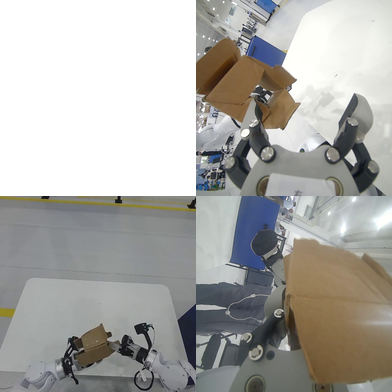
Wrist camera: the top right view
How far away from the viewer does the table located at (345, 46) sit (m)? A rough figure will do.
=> 0.30 metres
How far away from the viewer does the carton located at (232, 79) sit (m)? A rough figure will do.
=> 0.12 metres
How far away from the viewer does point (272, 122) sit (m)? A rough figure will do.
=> 0.16 metres
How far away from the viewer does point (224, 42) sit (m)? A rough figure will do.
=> 0.11 metres
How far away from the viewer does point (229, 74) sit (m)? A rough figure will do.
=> 0.12 metres
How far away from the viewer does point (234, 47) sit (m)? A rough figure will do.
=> 0.12 metres
